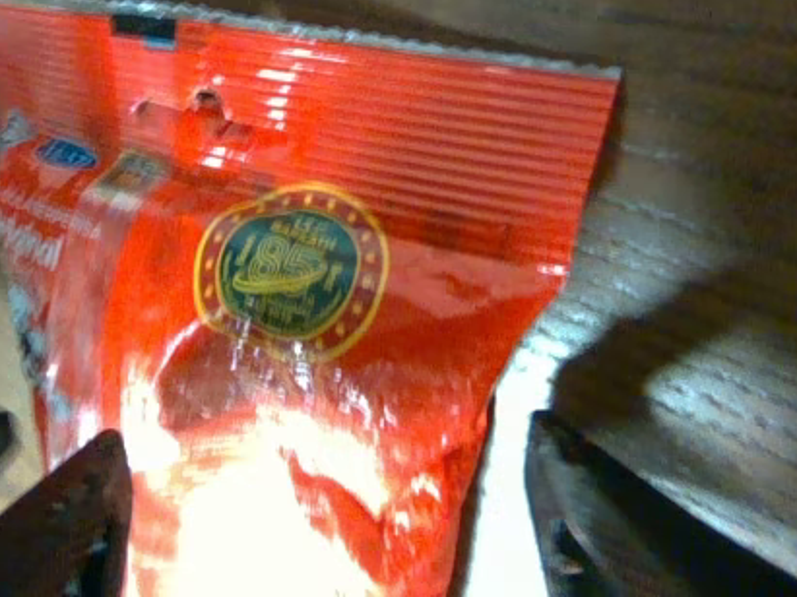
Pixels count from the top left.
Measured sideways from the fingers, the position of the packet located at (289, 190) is 0.4 centimeters to the left.
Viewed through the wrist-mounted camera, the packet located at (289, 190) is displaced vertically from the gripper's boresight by 3.8 centimeters up.
